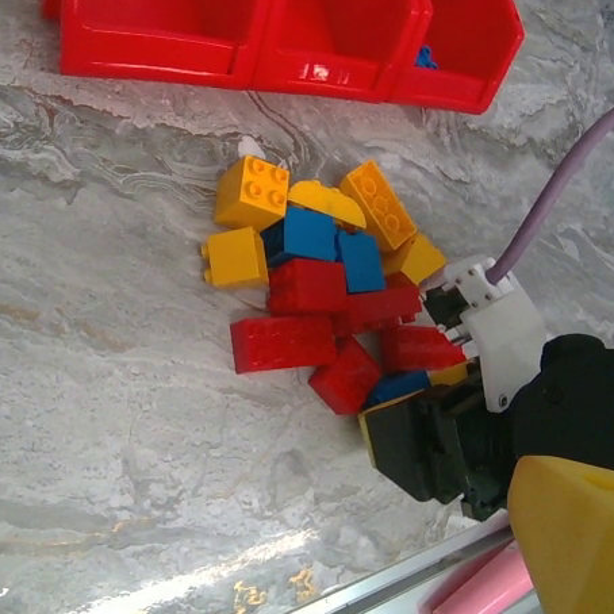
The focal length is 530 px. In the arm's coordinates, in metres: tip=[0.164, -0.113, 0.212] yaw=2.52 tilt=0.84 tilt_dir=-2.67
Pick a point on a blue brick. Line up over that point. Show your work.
Blue brick: at (303, 234)
Where the gripper would land: (58, 459)
Gap right in the picture ~ 0.133 m
Gap up in the picture ~ 0.134 m
Picture right, in the arm's axes = (cos(yaw), sin(yaw)) = (cos(2.52), sin(2.52)) = (-0.813, 0.582)
Picture up, in the arm's axes = (-sin(yaw), cos(yaw)) = (-0.582, -0.813)
Move = gap right * picture right + gap up * picture up = 0.133 * (-0.813, 0.582) + 0.134 * (-0.582, -0.813) = (-0.186, -0.032) m
Target = tip + move = (0.164, -0.113) + (-0.186, -0.032) = (-0.022, -0.145) m
Length of the move = sqrt((-0.186)**2 + (-0.032)**2) = 0.189 m
Lined up to begin with (within 0.02 m)? 0.189 >= 0.02, so no
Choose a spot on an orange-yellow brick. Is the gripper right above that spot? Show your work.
Orange-yellow brick: at (418, 258)
Where the gripper would land: (58, 459)
Gap right in the picture ~ 0.234 m
Gap up in the picture ~ 0.135 m
Picture right, in the arm's axes = (cos(yaw), sin(yaw)) = (cos(2.52), sin(2.52)) = (-0.813, 0.582)
Picture up, in the arm's axes = (-sin(yaw), cos(yaw)) = (-0.582, -0.813)
Move = gap right * picture right + gap up * picture up = 0.234 * (-0.813, 0.582) + 0.135 * (-0.582, -0.813) = (-0.269, 0.026) m
Target = tip + move = (0.164, -0.113) + (-0.269, 0.026) = (-0.105, -0.087) m
Length of the move = sqrt((-0.269)**2 + 0.026**2) = 0.270 m
Lined up (within 0.02 m)? 0.270 >= 0.02, so no
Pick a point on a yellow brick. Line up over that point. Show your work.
Yellow brick: at (252, 188)
Where the gripper would land: (58, 459)
Gap right in the picture ~ 0.090 m
Gap up in the picture ~ 0.151 m
Picture right, in the arm's axes = (cos(yaw), sin(yaw)) = (cos(2.52), sin(2.52)) = (-0.813, 0.582)
Picture up, in the arm's axes = (-sin(yaw), cos(yaw)) = (-0.582, -0.813)
Move = gap right * picture right + gap up * picture up = 0.090 * (-0.813, 0.582) + 0.151 * (-0.582, -0.813) = (-0.161, -0.070) m
Target = tip + move = (0.164, -0.113) + (-0.161, -0.070) = (0.003, -0.183) m
Length of the move = sqrt((-0.161)**2 + (-0.070)**2) = 0.176 m
Lined up to begin with (within 0.02 m)? 0.176 >= 0.02, so no
